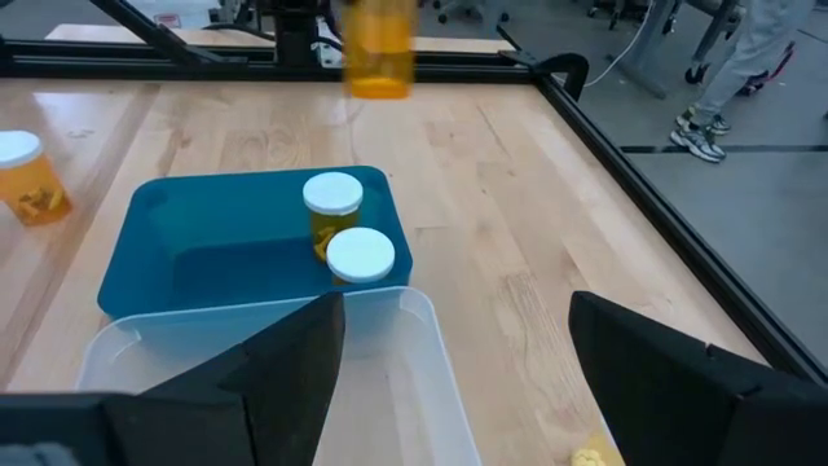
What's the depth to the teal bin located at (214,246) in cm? 35.5cm
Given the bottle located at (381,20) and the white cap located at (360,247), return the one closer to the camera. the bottle
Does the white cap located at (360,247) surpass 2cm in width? yes
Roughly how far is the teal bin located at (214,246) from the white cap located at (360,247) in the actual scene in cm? 15.5cm
